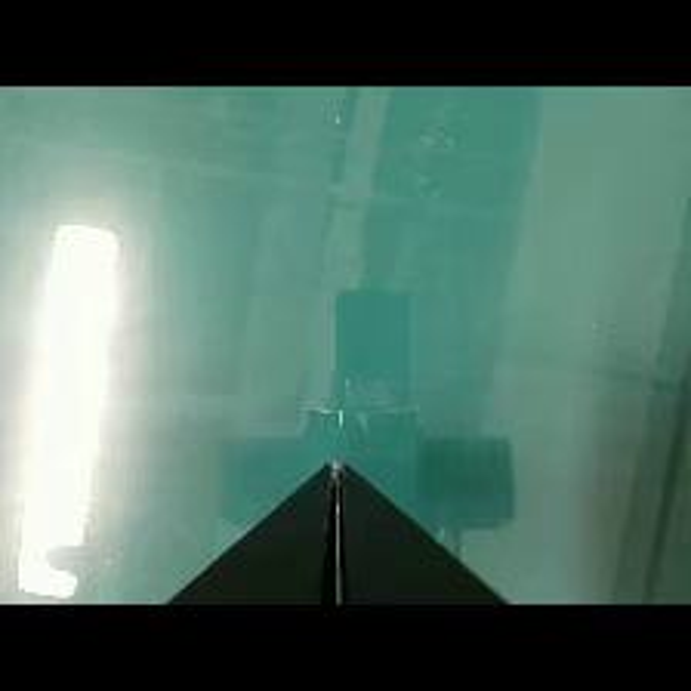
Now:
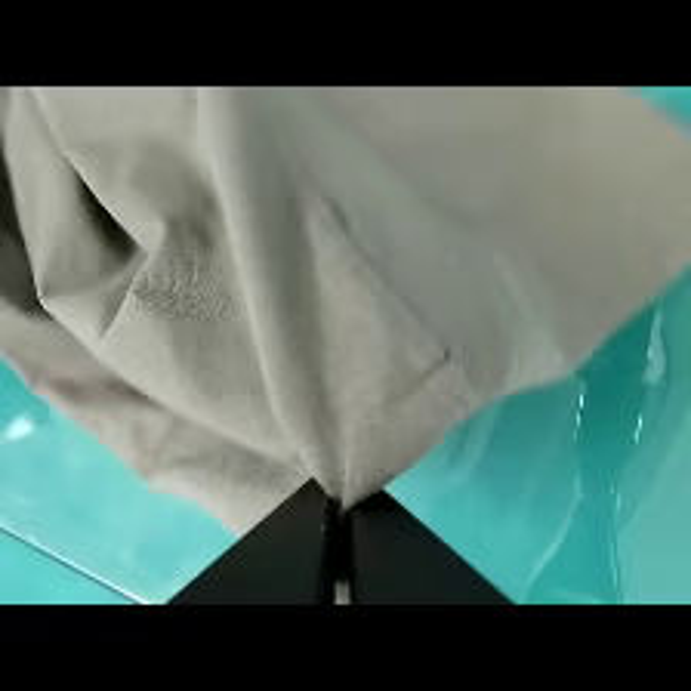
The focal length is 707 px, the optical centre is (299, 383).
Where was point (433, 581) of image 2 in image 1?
on the gripper
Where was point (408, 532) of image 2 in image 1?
on the gripper
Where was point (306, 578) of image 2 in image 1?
on the gripper
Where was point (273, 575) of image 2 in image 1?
on the gripper
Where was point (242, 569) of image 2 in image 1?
on the gripper
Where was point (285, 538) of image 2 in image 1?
on the gripper
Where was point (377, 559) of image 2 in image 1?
on the gripper
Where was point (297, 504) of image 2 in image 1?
on the gripper
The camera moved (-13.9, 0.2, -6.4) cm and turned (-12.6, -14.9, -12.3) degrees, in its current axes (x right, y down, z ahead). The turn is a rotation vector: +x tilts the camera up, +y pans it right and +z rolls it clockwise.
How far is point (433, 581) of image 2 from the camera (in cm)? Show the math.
Match in image 1: it moves with the camera, so can't triangulate
Depth by eye ≈ 11.0 cm
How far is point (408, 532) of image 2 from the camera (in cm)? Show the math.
Match in image 1: it moves with the camera, so can't triangulate
Depth by eye ≈ 12.9 cm
